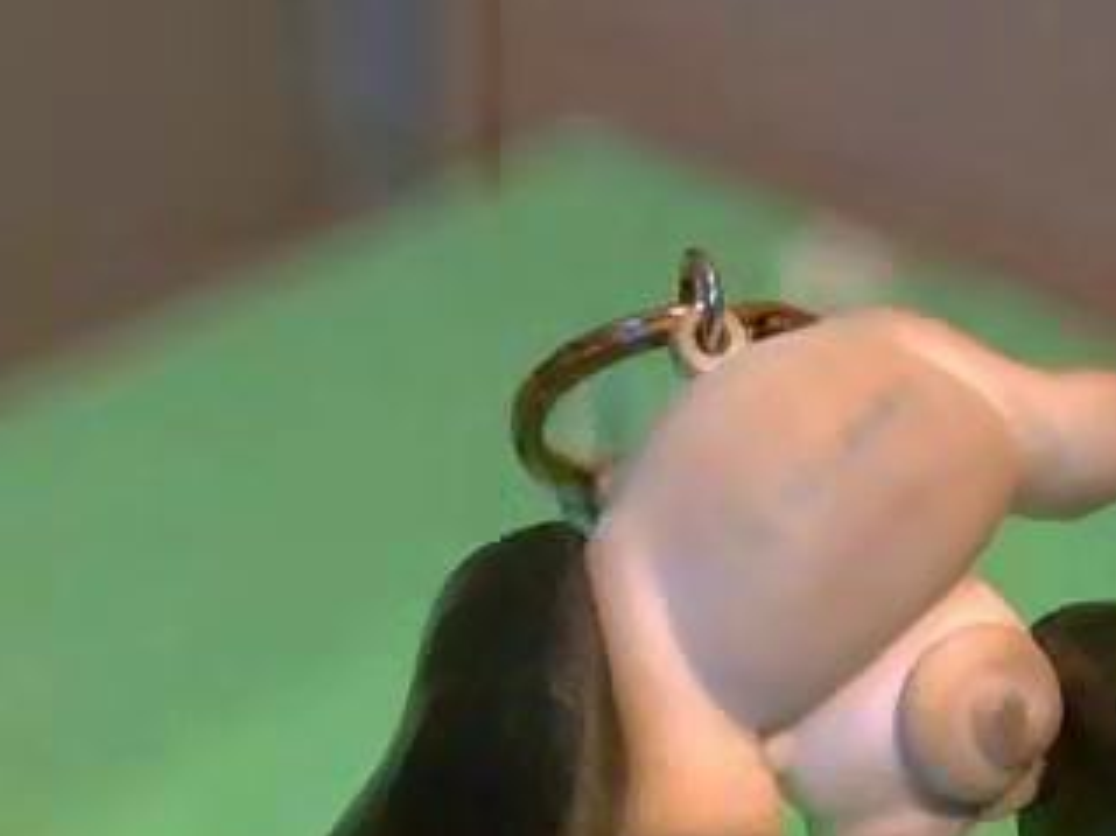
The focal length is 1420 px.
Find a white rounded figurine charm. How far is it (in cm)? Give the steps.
Pixel: (813, 652)
Edges: (594, 569), (1059, 696)
Size in the image = sqrt((1059 - 594)^2 + (696 - 569)^2) = 482 px
True size ≈ 3.0 cm
Distance = focal length * true size / size in the image = 1420 * 3.0 / 482 = 8.8 cm
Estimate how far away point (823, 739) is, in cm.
8.7
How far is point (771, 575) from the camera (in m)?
0.084
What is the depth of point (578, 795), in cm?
7.0
